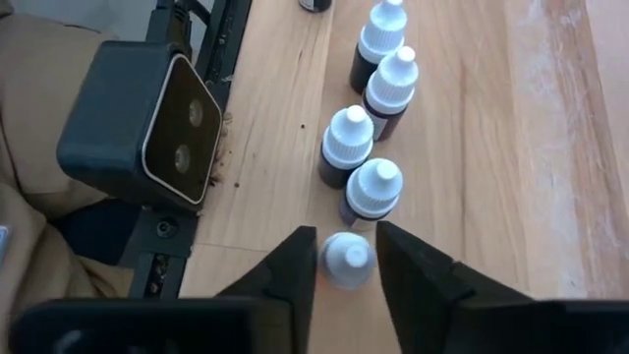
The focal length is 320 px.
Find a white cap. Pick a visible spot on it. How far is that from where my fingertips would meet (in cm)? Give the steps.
Where the fingertips would meet: at (348, 233), depth ≈ 10.9 cm
White cap: at (348, 136), depth ≈ 10.2 cm
Forward = object depth - fingertip depth = 10.2 - 10.9 = -0.7 cm
Right of the fingertips ≈ -0.1 cm
Down from the fingertips ≈ -3.2 cm
Distance = √(forward² + right² + down²) = √((-0.7)² + (-0.1)² + (-3.2)²) = 3.3 cm
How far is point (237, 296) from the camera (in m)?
0.06
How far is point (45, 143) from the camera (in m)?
0.37
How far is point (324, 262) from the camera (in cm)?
11.6
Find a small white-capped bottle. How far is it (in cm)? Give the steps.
Location: (370, 200)
Opposite edges: (347, 186), (396, 203)
Apparent size = √((396 - 347)² + (203 - 186)²) = 52 px
Actual size ≈ 1.6 cm
Distance from the camera = focal length · actual size / apparent size = 320 · 1.6 / 52 = 9.8 cm
